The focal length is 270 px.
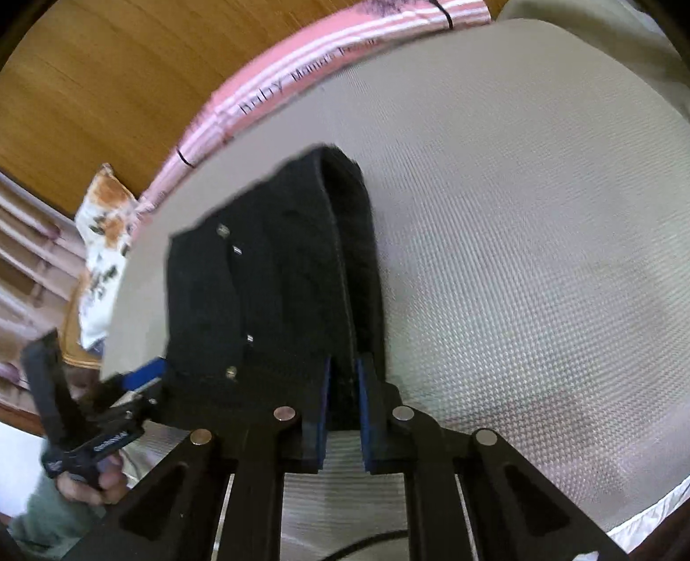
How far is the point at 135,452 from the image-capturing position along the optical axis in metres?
0.24

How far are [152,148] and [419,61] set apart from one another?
0.77 meters

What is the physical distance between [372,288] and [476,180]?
0.11m

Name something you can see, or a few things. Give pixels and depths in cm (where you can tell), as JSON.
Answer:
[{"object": "pants", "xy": [266, 292], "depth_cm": 17.2}, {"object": "floral cushion", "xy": [102, 239]}]

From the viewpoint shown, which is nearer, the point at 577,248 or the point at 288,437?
the point at 288,437

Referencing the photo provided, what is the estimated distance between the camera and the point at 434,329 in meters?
0.14

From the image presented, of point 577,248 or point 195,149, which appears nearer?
point 577,248

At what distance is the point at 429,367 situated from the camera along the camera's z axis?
0.14 meters

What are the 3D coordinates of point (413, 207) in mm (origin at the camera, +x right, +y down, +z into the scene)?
(49, -52, 186)

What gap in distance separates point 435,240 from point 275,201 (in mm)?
106

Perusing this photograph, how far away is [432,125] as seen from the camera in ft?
0.69

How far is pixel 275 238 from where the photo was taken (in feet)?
0.56

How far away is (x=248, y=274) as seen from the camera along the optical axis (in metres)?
0.18

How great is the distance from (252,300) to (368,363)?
0.10 meters

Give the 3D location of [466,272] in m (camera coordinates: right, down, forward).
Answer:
(0.071, -0.005, 0.148)

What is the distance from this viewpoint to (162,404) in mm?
177

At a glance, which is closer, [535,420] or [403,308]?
[535,420]

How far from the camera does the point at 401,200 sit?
19.4 centimetres
